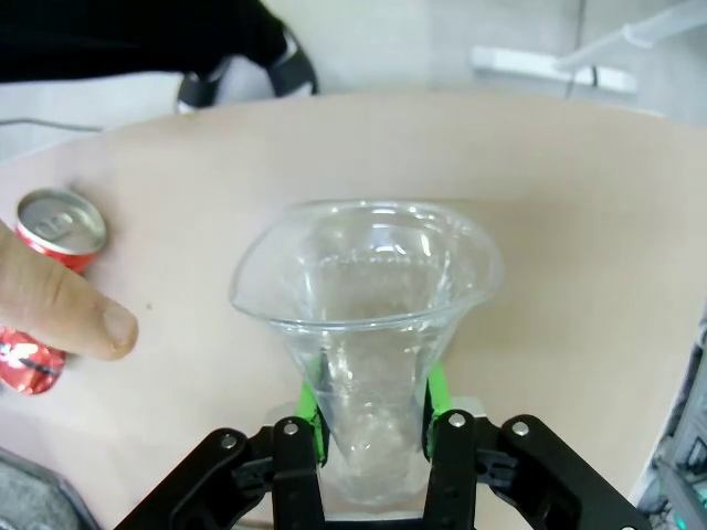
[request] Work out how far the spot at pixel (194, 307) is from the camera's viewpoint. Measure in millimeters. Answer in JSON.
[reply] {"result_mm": 195}
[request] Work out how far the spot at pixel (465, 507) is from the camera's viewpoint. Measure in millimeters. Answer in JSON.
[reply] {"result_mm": 75}
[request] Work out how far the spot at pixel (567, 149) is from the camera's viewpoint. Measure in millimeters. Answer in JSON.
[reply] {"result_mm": 152}
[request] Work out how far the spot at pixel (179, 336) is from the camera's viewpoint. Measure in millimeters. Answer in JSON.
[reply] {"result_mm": 202}
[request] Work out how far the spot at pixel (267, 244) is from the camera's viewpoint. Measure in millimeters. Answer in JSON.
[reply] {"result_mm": 176}
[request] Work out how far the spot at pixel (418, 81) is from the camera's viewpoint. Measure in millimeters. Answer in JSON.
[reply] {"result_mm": 883}
